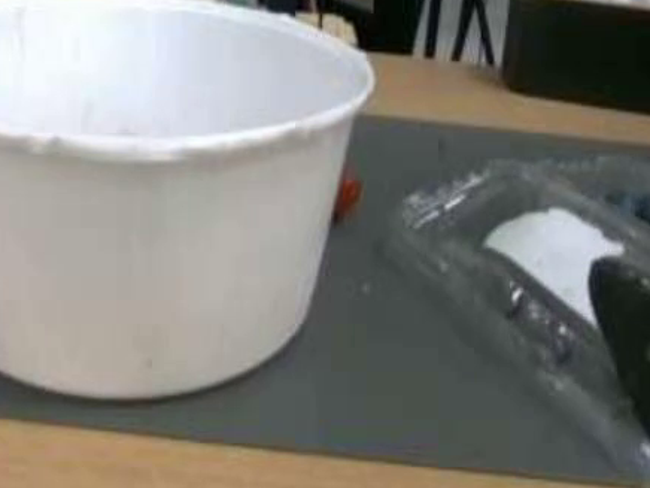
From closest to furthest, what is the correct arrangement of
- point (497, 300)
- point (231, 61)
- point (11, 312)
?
point (11, 312) → point (497, 300) → point (231, 61)

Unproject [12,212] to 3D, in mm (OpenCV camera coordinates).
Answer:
(-109, -8, 242)

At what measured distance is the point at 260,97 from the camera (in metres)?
0.416

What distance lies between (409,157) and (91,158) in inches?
14.54

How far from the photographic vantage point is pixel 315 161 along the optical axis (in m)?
0.283

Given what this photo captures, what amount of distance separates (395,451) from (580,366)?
96mm

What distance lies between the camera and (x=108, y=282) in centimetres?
25.4

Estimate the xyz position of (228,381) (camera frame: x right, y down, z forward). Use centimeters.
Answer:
(-4.1, 4.4, 30.7)

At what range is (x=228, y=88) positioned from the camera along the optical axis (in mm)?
426

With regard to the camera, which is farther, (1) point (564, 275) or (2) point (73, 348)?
(1) point (564, 275)

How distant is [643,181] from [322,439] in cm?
30.3

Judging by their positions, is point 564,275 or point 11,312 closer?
point 11,312

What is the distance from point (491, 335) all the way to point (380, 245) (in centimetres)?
9.6

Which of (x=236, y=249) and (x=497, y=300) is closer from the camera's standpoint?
(x=236, y=249)

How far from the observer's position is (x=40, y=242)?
24.6 cm

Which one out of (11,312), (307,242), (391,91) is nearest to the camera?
(11,312)

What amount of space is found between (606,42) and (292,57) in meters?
0.459

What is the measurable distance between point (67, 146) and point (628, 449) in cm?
23.0

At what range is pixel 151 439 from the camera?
0.271 metres

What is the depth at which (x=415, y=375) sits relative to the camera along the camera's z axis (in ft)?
1.090

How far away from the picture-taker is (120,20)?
0.424m

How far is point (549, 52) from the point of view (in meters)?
0.763

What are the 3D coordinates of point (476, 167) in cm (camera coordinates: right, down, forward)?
(11.2, -4.3, 57.4)
